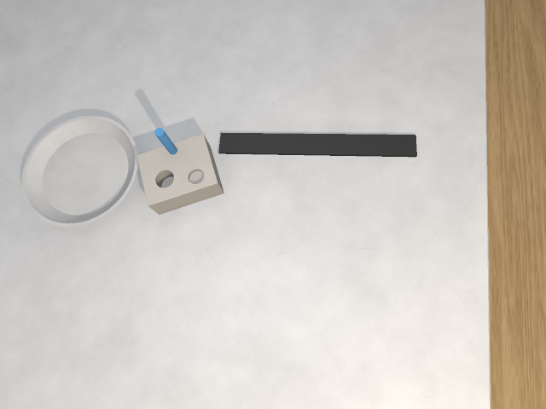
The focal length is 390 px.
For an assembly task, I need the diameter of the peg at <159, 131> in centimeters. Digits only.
1.2
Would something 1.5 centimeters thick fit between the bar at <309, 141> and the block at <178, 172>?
no
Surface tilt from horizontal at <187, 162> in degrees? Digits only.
0
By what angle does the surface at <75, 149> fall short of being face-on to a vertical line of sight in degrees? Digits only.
0
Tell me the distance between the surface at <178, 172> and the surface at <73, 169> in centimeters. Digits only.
18.4
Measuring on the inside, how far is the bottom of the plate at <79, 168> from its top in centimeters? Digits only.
1.5
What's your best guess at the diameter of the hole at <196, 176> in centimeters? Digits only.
2.2
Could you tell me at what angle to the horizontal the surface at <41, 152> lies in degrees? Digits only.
42
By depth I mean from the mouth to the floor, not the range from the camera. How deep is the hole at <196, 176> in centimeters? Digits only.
0.7
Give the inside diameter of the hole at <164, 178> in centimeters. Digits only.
2.6
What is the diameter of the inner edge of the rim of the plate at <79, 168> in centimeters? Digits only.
16.8
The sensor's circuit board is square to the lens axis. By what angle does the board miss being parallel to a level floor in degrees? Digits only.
19
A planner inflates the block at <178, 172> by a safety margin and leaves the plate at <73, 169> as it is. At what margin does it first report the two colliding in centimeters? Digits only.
0.7
